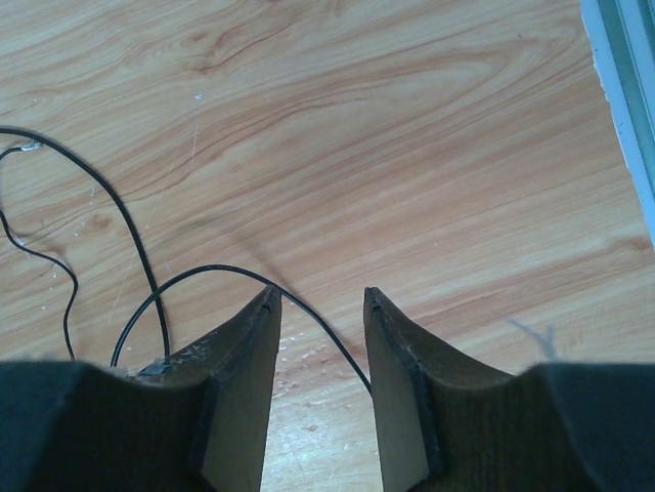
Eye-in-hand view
the spot at pixel (186, 361) observed depth = 7.8cm
estimated 3D distance, the spot at pixel (325, 453) to the spot at pixel (449, 274) = 12.2cm
the spot at pixel (68, 97) distance to camera = 20.2cm
the spot at pixel (259, 321) vs the spot at pixel (131, 75) nearer camera = the spot at pixel (259, 321)
